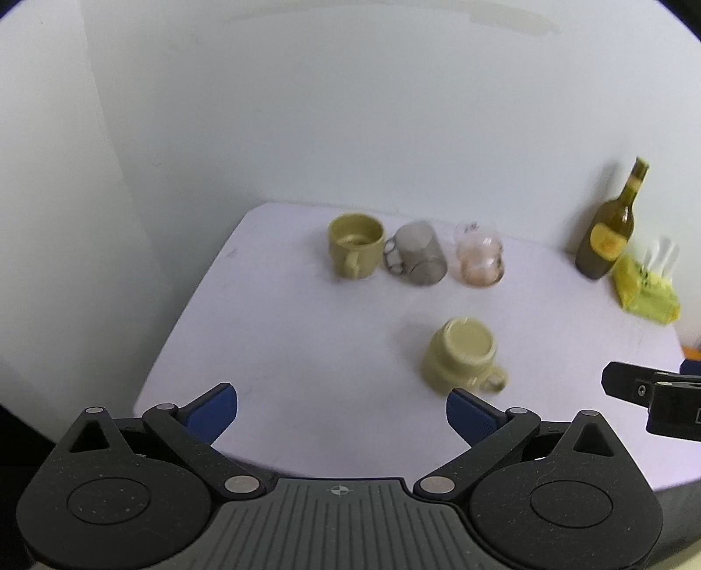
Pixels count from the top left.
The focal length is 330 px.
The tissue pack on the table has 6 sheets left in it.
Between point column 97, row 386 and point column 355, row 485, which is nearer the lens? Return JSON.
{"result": "point column 355, row 485"}

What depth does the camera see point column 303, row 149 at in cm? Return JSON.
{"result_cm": 55.1}

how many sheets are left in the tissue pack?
There are 6 sheets left in the tissue pack.

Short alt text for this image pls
Gripper view of tabletop drinkware

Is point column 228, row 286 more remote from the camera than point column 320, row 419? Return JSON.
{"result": true}

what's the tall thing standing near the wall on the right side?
It's a dark bottle with a yellow label.

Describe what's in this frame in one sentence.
A gripper's dark fingers reach in from the bottom over a pale table holding several cups, a dark bottle with a yellow label and a green-yellow pack of tissues, against a plain light wall.

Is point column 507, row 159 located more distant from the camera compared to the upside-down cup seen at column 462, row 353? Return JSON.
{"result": true}

